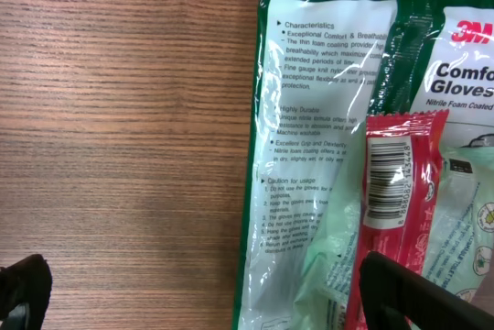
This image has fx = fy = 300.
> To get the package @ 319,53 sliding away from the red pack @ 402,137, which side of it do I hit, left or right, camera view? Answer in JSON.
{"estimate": "right"}
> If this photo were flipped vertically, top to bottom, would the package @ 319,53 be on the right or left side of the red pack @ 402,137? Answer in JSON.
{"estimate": "left"}
